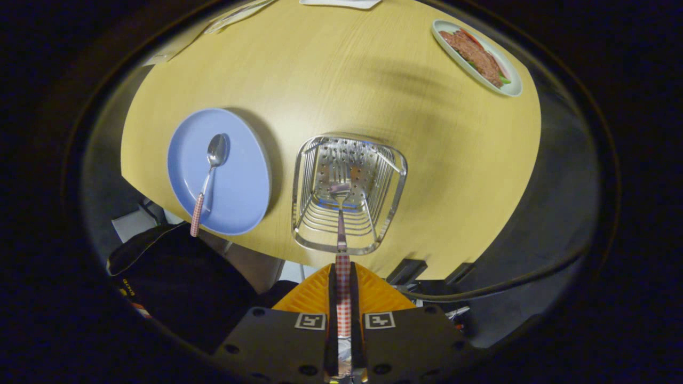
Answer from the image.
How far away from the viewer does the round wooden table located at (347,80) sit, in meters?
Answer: Roughly 0.167 m from the viewpoint.
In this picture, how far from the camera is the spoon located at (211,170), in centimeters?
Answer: Approximately 20.6 cm.
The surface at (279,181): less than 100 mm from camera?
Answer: nope
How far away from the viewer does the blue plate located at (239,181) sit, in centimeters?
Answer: Roughly 21.9 cm.
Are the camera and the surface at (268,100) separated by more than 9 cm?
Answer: yep
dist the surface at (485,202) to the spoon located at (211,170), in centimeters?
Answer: Straight line: 46.7 cm.
